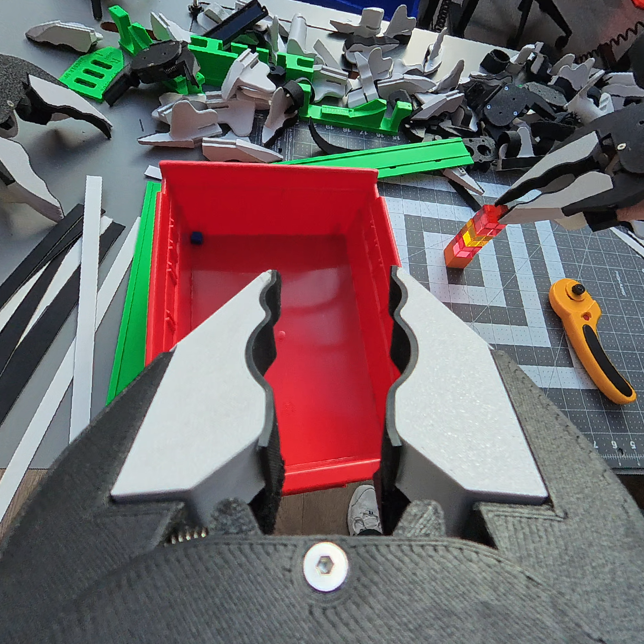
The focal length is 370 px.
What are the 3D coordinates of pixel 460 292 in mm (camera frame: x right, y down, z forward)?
(176, -41, 466)

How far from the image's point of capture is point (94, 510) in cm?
6.4

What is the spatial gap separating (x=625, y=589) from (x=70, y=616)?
72 mm

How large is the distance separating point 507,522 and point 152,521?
0.183 ft

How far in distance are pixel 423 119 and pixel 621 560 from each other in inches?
23.56

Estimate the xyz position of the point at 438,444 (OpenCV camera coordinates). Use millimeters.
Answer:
(22, 22, 71)

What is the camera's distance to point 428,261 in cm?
47.6

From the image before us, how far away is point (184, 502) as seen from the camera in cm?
6.5

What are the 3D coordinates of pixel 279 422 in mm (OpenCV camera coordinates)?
(-41, 95, 375)

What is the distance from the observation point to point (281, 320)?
1.354 ft

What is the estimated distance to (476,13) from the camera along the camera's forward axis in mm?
2152

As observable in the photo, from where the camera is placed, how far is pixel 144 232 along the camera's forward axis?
16.69 inches

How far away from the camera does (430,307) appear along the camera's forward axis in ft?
0.352

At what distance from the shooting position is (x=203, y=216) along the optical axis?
40.7 centimetres

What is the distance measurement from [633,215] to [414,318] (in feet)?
1.136

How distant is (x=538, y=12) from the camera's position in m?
2.281

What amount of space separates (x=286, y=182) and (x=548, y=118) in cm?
46.6
